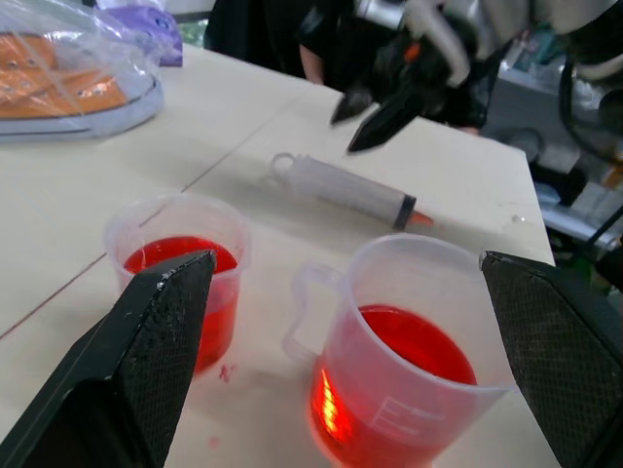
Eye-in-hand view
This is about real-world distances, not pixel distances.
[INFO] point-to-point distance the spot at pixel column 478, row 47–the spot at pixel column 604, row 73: 9.6 cm.
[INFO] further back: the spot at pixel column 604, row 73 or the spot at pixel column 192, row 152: The spot at pixel column 192, row 152.
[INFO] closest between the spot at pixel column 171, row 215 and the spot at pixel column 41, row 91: The spot at pixel column 171, row 215.
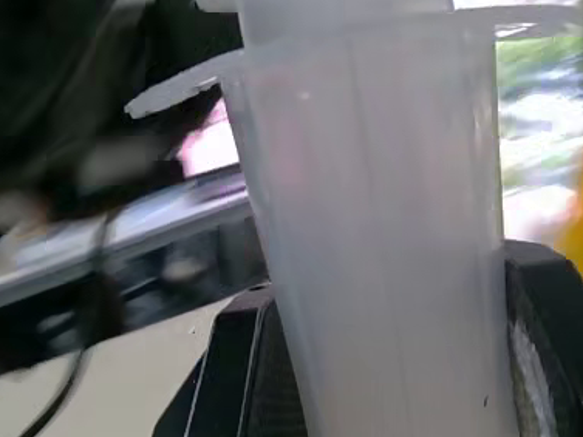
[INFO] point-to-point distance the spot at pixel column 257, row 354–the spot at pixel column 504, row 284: 3.5 cm.
